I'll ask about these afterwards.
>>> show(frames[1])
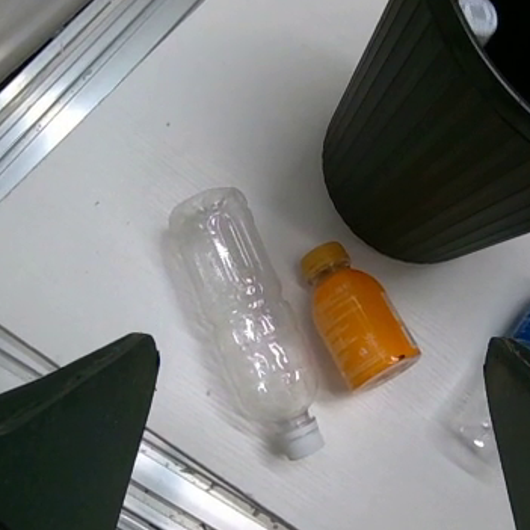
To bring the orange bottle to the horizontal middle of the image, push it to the left.
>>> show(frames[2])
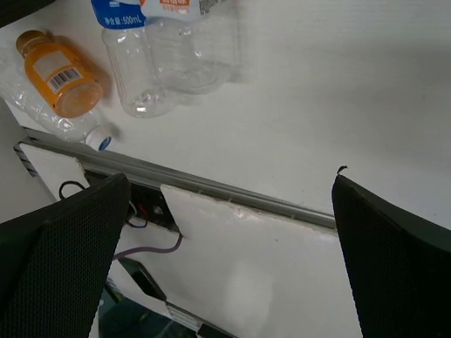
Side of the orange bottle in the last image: left.
